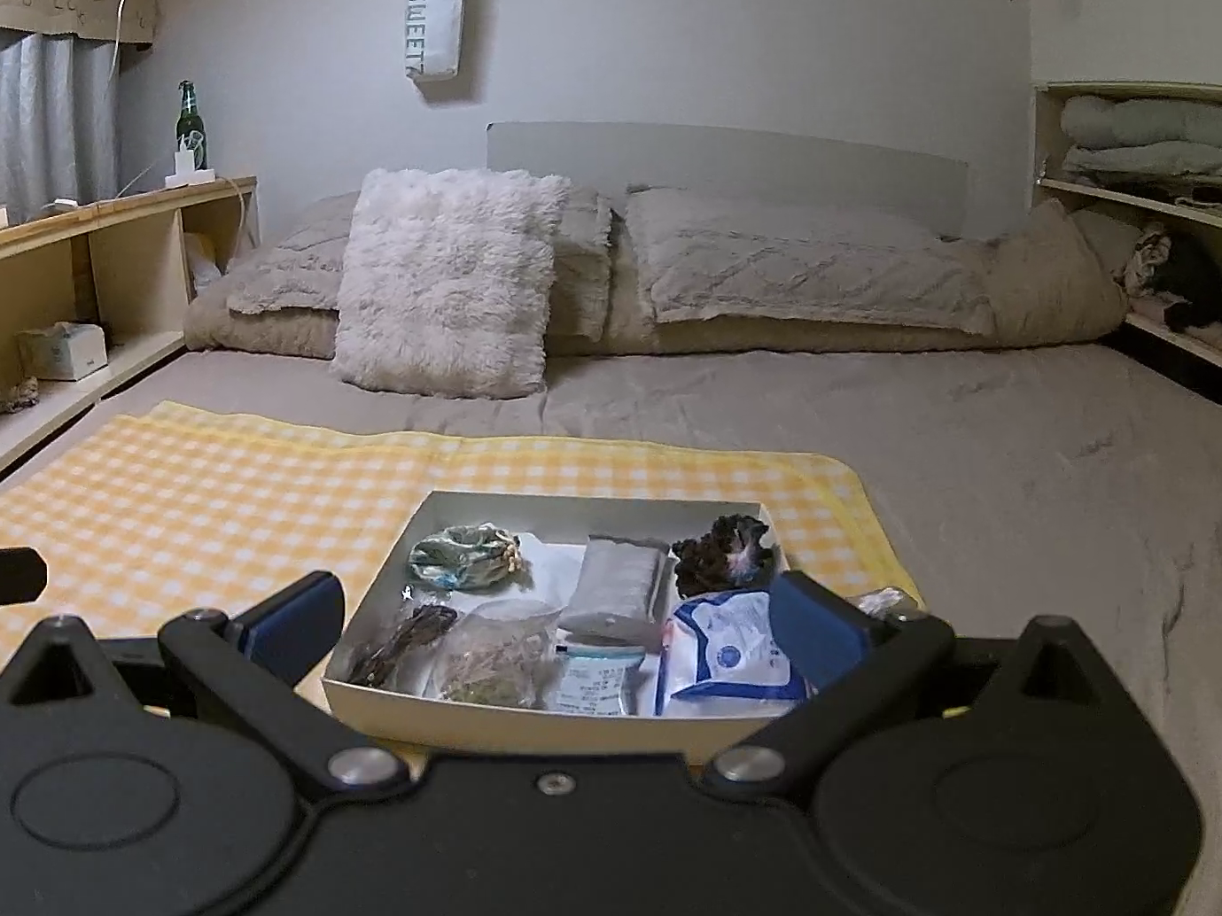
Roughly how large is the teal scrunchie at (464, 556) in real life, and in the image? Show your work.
Actual size ≈ 9.9 cm
Edges: (408, 558), (523, 558)
Size in pixels = 523 - 408 = 115 px
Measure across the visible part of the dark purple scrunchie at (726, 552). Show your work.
Actual size ≈ 7.9 cm
Edges: (678, 560), (773, 546)
Size in pixels = √((773 - 678)² + (560 - 546)²) = 96 px
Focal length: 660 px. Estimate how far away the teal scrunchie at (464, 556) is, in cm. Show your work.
Distance = focal length × actual size / size in pixels = 660 × 9.9 / 115 = 56.8 cm
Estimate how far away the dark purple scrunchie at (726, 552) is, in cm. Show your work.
Distance = focal length × actual size / size in pixels = 660 × 7.9 / 96 = 54.3 cm
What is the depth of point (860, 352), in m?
1.113
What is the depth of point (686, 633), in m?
0.442
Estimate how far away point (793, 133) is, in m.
1.334
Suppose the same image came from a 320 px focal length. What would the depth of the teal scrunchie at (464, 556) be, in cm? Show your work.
Distance = focal length × actual size / size in pixels = 320 × 9.9 / 115 = 27.5 cm
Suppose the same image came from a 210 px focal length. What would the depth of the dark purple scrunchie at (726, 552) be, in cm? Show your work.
Distance = focal length × actual size / size in pixels = 210 × 7.9 / 96 = 17.3 cm
